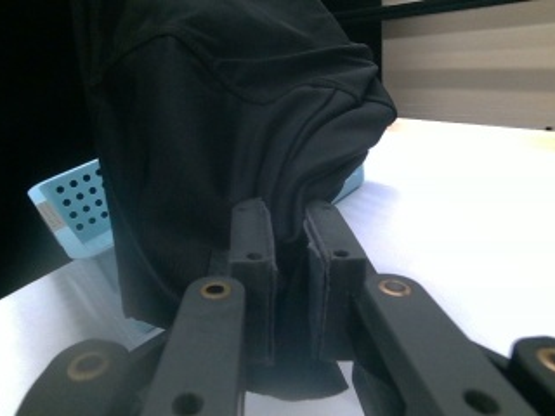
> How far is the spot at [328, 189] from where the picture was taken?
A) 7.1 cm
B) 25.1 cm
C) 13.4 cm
C)
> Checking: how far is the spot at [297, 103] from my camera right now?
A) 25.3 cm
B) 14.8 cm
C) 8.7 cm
B)
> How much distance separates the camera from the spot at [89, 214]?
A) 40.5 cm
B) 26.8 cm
A)
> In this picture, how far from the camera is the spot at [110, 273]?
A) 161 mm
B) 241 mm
B)
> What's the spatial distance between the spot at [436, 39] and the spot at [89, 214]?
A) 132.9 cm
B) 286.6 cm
A)
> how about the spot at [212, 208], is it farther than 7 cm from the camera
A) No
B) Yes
B)
